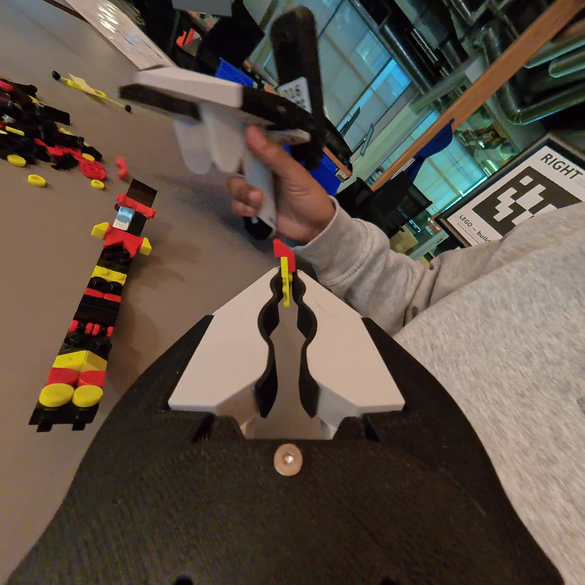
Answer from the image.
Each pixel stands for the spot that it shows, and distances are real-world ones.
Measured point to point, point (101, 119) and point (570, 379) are 471mm apart.
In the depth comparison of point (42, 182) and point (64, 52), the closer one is point (42, 182).
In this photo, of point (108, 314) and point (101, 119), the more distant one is point (101, 119).
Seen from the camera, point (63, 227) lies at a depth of 153mm.
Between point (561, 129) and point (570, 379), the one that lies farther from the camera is point (561, 129).
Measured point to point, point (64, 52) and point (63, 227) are 298mm apart.
